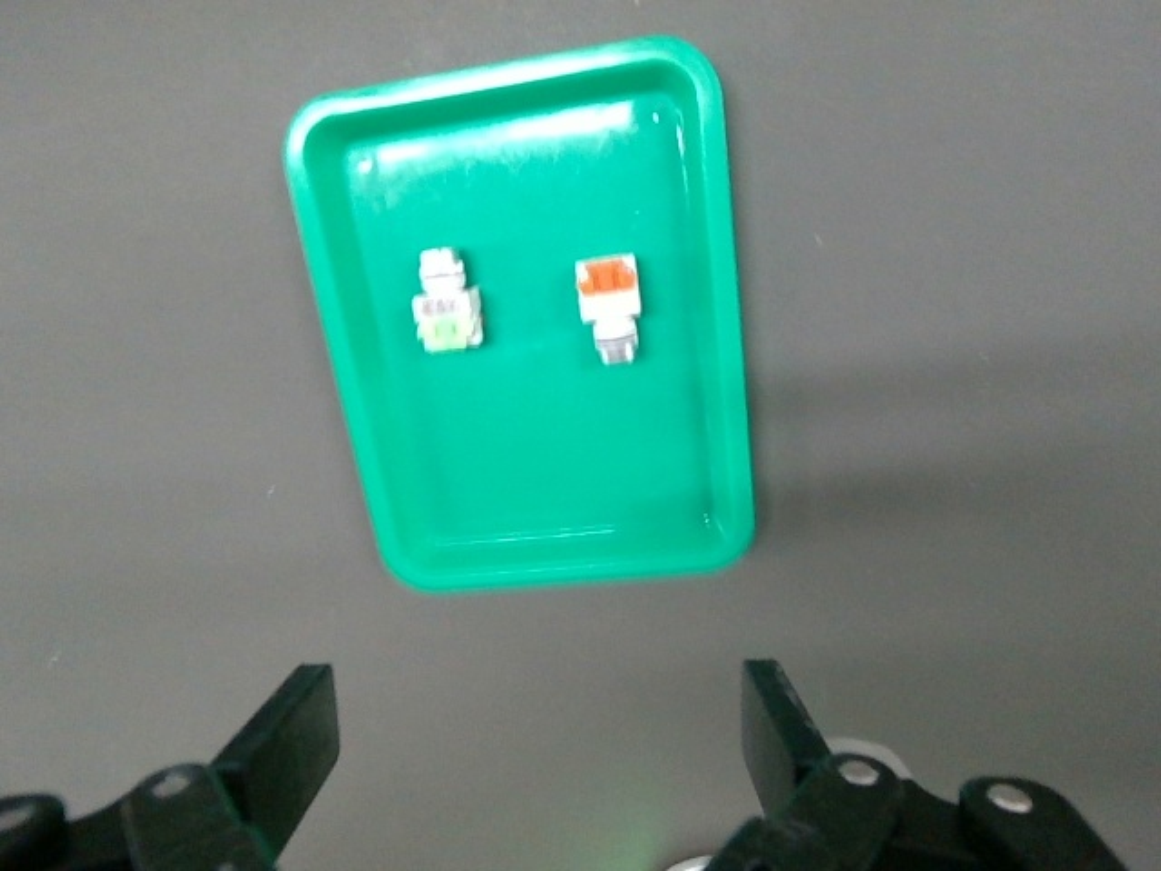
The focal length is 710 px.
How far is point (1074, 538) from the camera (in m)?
0.481
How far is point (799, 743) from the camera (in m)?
0.116
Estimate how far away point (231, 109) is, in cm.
44.7
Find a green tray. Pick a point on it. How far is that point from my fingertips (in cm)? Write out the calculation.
Where the fingertips would meet: pixel (541, 709), depth ≈ 16.4 cm
Green tray: pixel (521, 463), depth ≈ 50.3 cm
Forward = object depth − fingertip depth = 50.3 − 16.4 = 33.9 cm
Right of the fingertips ≈ -3.6 cm
Down from the fingertips ≈ -4.8 cm
Straight-line distance = √(forward² + right² + down²) = √(33.9² + (-3.6)² + (-4.8)²) = 34.4 cm
